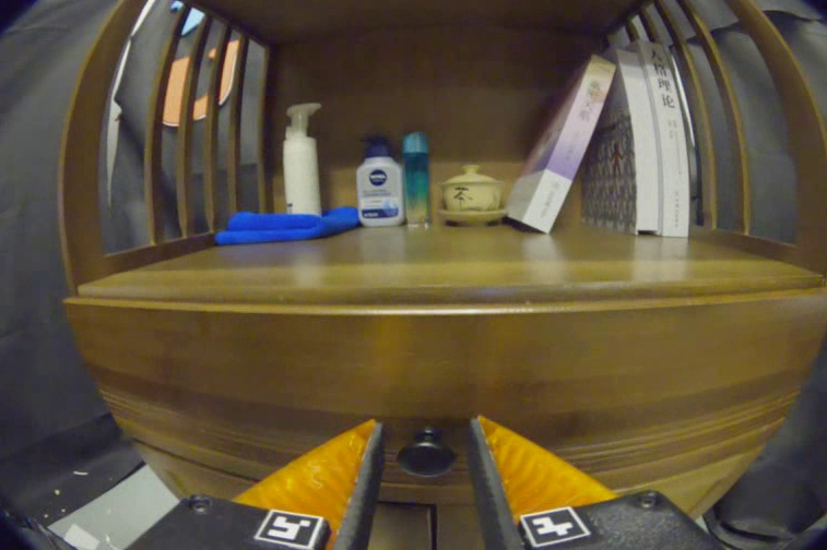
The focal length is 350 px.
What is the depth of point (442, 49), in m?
0.408
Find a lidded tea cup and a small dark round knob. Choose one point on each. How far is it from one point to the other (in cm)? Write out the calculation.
Lidded tea cup: at (472, 194), depth ≈ 39.4 cm
Small dark round knob: at (427, 455), depth ≈ 12.5 cm
Offset across the image ≈ 20.3 cm
Depth offset = 39.4 - 12.5 = 26.9 cm
Straight-line distance = √(offset across the image² + depth offset²) = √(20.3² + 26.9²) = 33.7 cm
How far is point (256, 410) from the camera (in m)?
0.145
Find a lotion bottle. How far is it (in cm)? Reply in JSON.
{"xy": [379, 183], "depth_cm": 44.2}
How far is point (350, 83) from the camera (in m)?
0.436
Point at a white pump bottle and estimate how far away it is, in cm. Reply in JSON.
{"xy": [302, 159], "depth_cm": 40.5}
